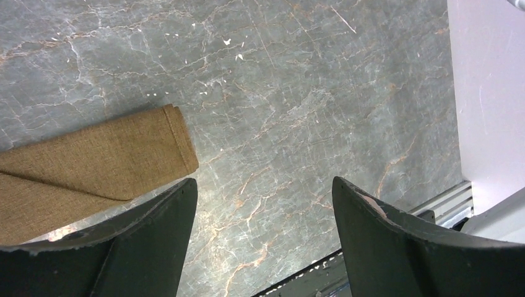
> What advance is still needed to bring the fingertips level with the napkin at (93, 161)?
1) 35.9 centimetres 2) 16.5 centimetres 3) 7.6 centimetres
3)
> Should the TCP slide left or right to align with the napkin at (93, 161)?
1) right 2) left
2)
